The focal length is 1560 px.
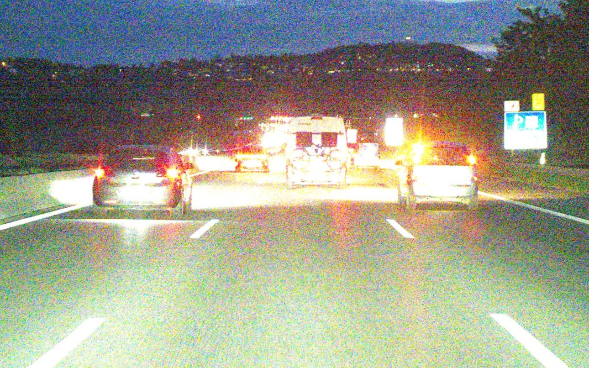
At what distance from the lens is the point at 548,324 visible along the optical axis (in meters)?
13.6

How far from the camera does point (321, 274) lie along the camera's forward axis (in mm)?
18543

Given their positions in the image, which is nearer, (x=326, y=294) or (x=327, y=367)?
(x=327, y=367)

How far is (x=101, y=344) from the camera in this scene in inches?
467

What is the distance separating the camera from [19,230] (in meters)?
26.4

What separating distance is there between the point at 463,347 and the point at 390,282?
539cm

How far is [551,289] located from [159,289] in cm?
425

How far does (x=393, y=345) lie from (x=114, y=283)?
5442 mm

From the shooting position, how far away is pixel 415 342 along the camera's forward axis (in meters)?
12.2

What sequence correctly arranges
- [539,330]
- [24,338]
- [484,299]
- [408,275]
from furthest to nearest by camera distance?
[408,275] > [484,299] > [539,330] > [24,338]

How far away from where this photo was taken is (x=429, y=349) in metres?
11.8

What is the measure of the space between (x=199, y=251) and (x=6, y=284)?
573 centimetres

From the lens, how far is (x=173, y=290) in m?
16.3

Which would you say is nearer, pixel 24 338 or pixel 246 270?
pixel 24 338

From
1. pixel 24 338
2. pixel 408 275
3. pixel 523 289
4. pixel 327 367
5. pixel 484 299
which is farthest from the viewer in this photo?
pixel 408 275

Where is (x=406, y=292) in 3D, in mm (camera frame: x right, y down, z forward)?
(1167, 1123, 16305)

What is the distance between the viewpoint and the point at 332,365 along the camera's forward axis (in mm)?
10972

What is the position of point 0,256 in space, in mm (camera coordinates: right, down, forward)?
(-3874, 949, 20631)

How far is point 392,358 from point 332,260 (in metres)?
9.31

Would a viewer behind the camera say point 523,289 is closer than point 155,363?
No

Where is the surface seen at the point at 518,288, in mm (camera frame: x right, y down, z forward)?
(2422, 1127, 16955)

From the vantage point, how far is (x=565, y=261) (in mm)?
21049

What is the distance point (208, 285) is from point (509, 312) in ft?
12.8
